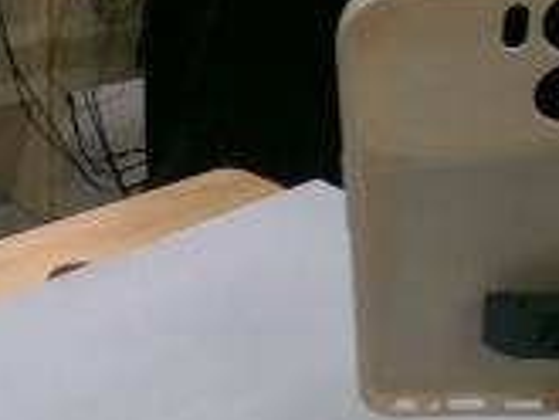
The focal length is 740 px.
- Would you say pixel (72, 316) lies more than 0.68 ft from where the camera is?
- yes
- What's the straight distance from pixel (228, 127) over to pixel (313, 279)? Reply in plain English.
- Best guess: 3.7 ft.
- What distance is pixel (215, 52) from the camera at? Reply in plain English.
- I'd estimate 5.0 ft.
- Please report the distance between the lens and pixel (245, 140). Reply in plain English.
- I'd estimate 5.5 ft.
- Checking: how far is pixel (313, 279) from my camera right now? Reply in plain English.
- Pixel (313, 279) sits about 1.7 ft away.
